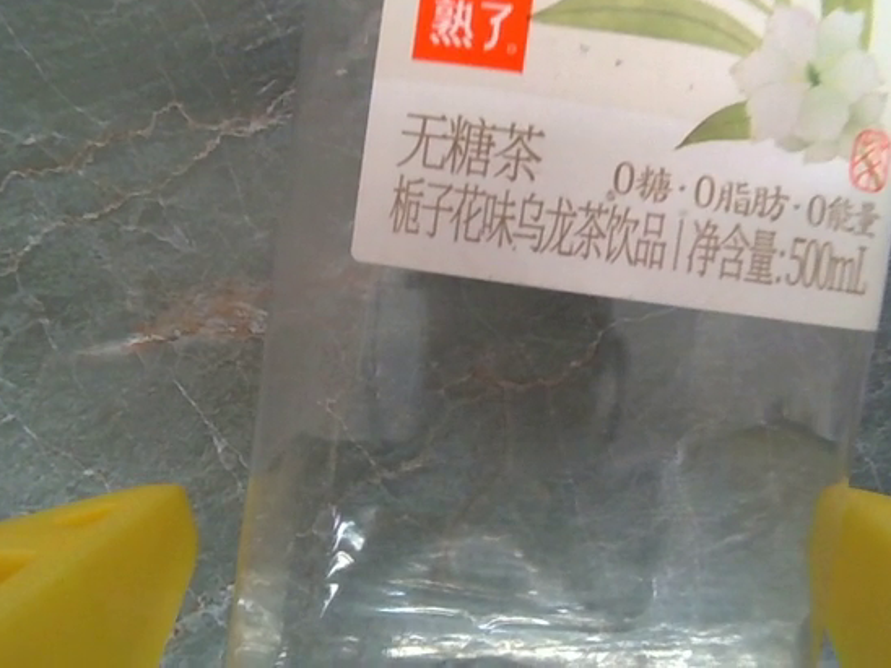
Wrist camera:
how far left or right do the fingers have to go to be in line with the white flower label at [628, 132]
1.2 centimeters to the right

